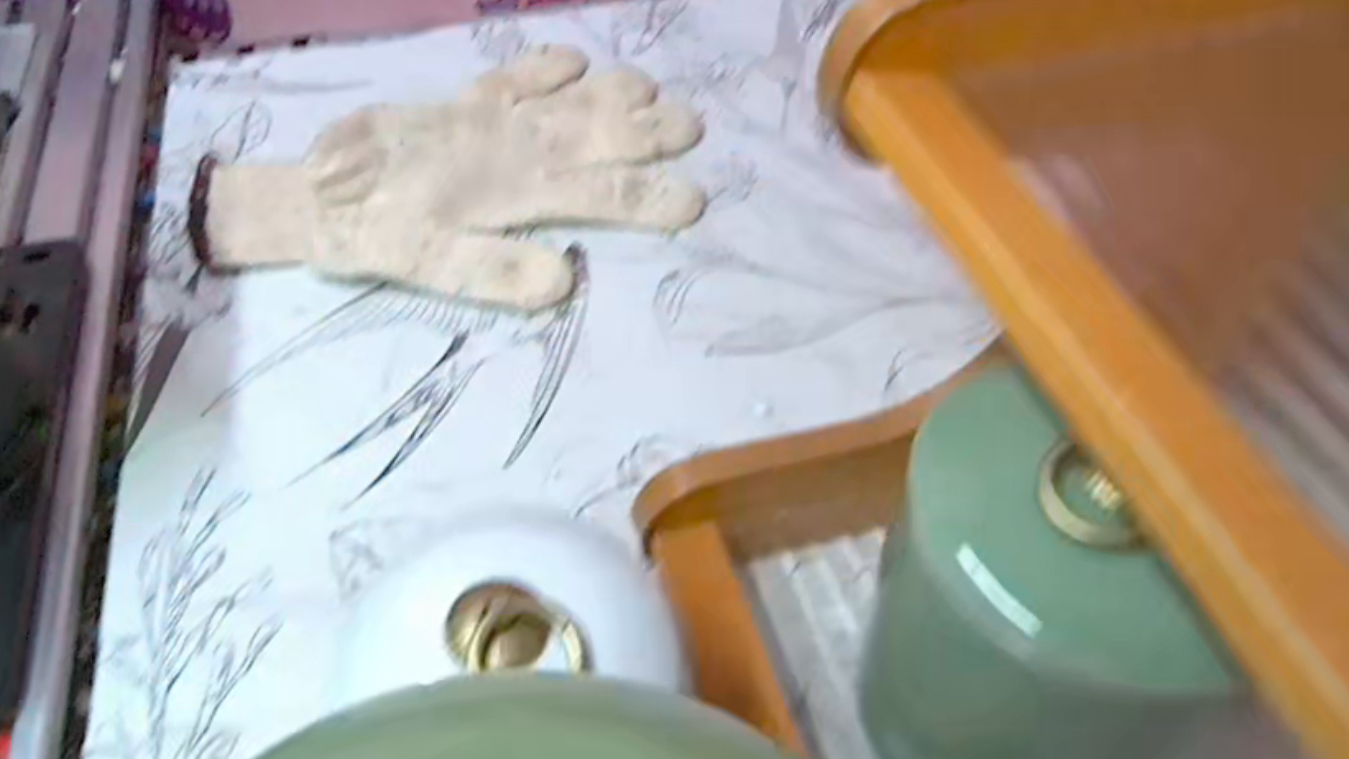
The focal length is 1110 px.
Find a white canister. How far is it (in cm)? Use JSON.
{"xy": [524, 593], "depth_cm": 23.3}
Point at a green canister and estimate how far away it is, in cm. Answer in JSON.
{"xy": [1050, 690], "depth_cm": 21.2}
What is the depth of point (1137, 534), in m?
0.210
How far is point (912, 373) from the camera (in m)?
0.394
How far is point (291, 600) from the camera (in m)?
0.344
